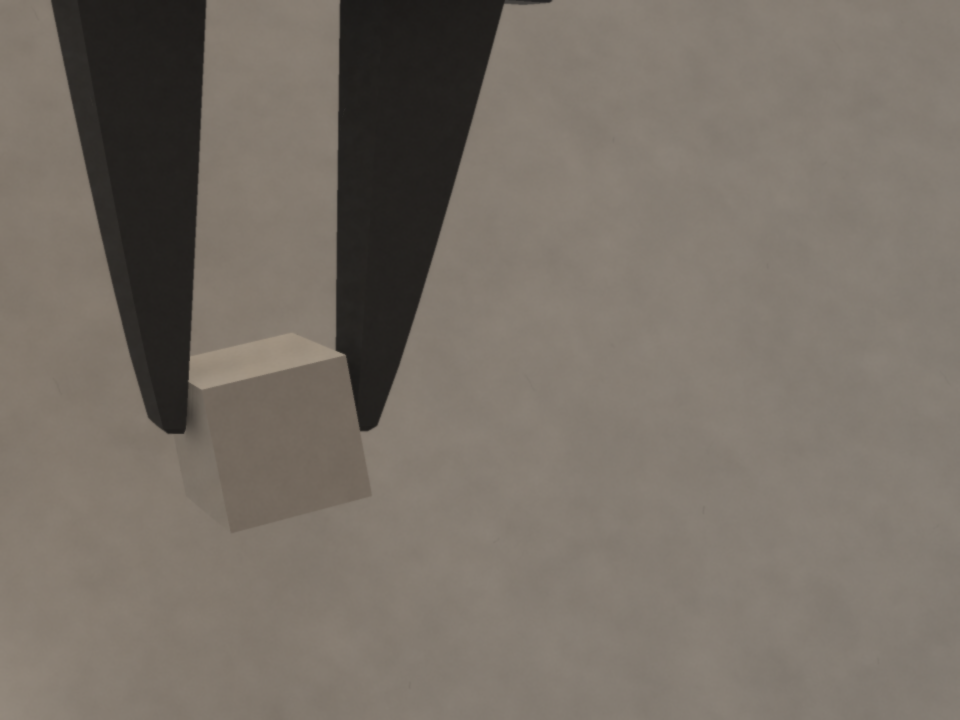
[request] Which is nearer to the camera, would you say: pixel (335,410) or pixel (449,223)?
[reply] Pixel (335,410)
[request] How far away from the viewer does the block near (271,433) sit?
[reply] About 33.4 centimetres
[request] Which one is more in the foreground, pixel (238,458) or pixel (828,299)?
[reply] Pixel (238,458)
[request] Could you check if pixel (365,203) is closer to the camera than 75 centimetres?
[reply] Yes
[request] What's the range from the camera to pixel (175,209)?
[reply] About 33.0 centimetres
